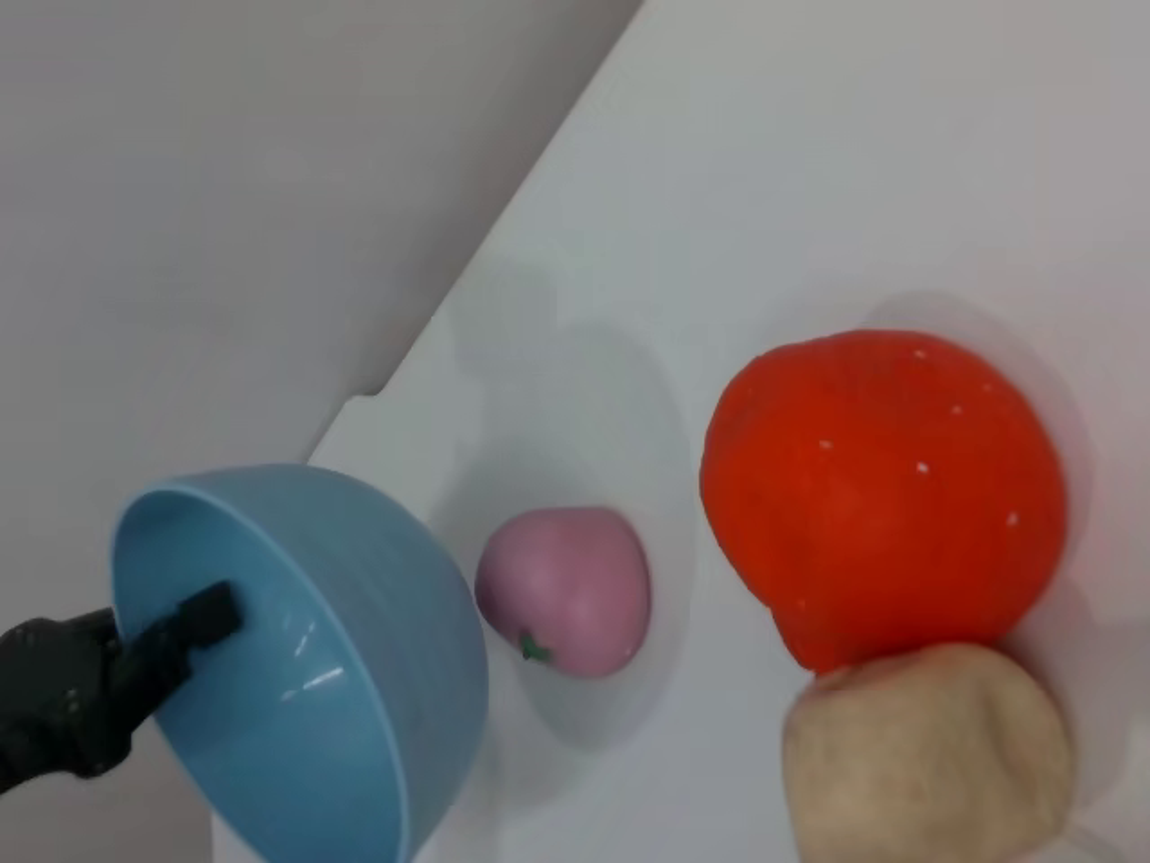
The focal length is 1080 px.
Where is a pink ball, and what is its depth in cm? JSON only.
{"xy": [563, 588], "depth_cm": 36.4}
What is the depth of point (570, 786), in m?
0.416
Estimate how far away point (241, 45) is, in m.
0.430
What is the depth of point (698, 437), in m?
0.363
